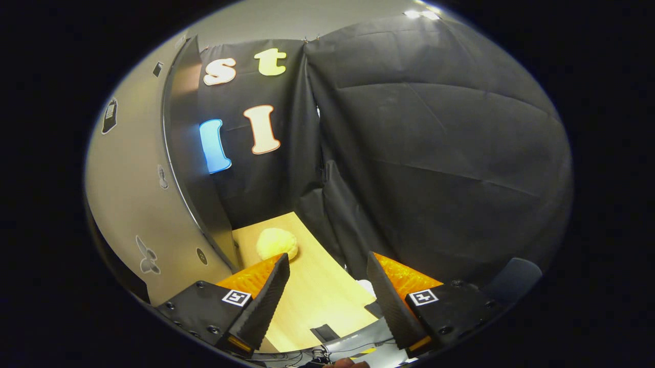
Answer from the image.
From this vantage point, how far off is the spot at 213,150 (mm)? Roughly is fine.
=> 604 millimeters
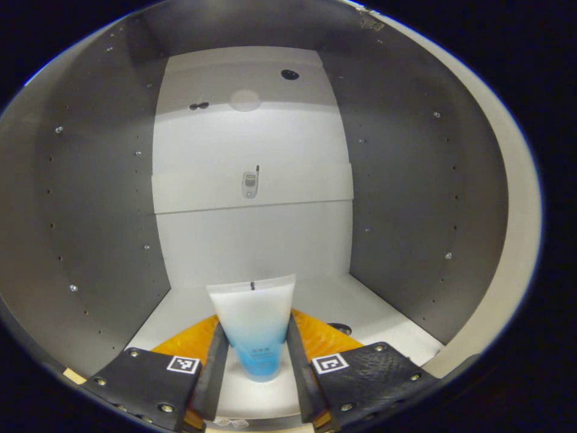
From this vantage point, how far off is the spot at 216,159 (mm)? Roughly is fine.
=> 303 millimeters
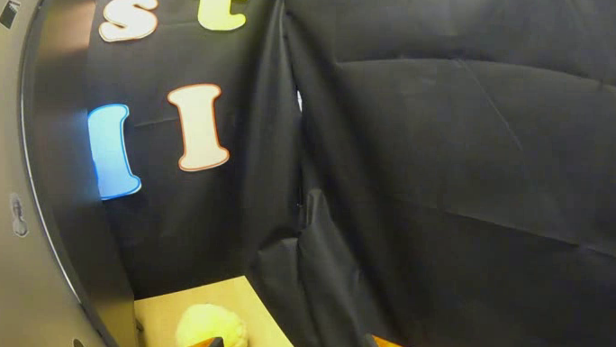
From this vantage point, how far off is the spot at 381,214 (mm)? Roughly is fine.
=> 655 millimeters
